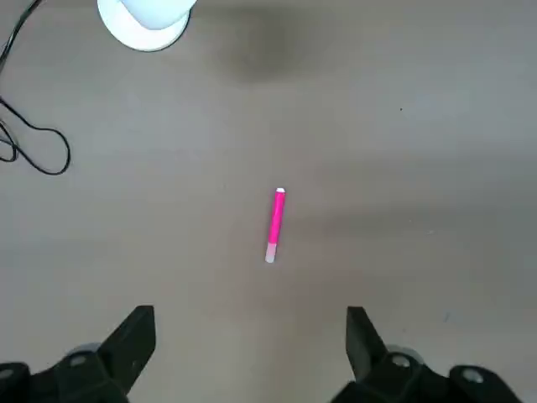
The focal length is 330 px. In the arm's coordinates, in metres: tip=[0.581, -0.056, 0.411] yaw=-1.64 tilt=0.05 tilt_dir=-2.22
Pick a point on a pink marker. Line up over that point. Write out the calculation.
Pink marker: pixel (280, 192)
Going straight down, the gripper lands at: (259, 199)
Offset right in the image ≈ 0.035 m
Offset up in the image ≈ 0.012 m
Image right, in the arm's axes = (cos(yaw), sin(yaw)) = (cos(-1.64), sin(-1.64)) = (-0.069, -0.998)
Image up, in the arm's axes = (-sin(yaw), cos(yaw)) = (0.998, -0.069)
Move = offset right × image right + offset up × image up = 0.035 × (-0.069, -0.998) + 0.012 × (0.998, -0.069) = (0.010, -0.036) m
Goal = tip + move = (0.581, -0.056) + (0.010, -0.036) = (0.591, -0.092) m
Length of the move = √(0.010² + (-0.036)²) = 0.037 m
Lined up before moving (within 0.02 m)? 0.037 ≥ 0.02, so no
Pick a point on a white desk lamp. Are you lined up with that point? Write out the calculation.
White desk lamp: pixel (146, 25)
Going straight down, the gripper lands at: (259, 199)
Offset right in the image ≈ -0.096 m
Offset up in the image ≈ 0.187 m
Image right, in the arm's axes = (cos(yaw), sin(yaw)) = (cos(-1.64), sin(-1.64)) = (-0.069, -0.998)
Image up, in the arm's axes = (-sin(yaw), cos(yaw)) = (0.998, -0.069)
Move = offset right × image right + offset up × image up = -0.096 × (-0.069, -0.998) + 0.187 × (0.998, -0.069) = (0.193, 0.083) m
Goal = tip + move = (0.581, -0.056) + (0.193, 0.083) = (0.774, 0.027) m
Length of the move = √(0.193² + 0.083²) = 0.210 m
Lined up (within 0.02 m)? 0.210 ≥ 0.02, so no
